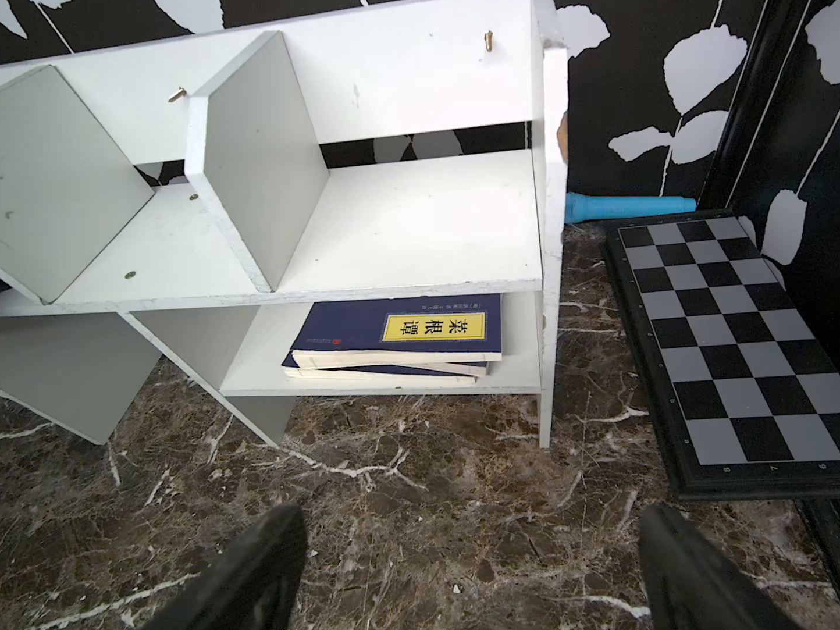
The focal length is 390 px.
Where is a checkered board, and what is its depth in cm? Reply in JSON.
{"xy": [764, 426], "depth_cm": 37.0}
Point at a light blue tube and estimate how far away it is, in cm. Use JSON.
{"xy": [585, 208], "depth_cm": 63.0}
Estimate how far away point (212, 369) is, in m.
0.369
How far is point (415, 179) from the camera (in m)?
0.334
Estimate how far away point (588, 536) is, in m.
0.367
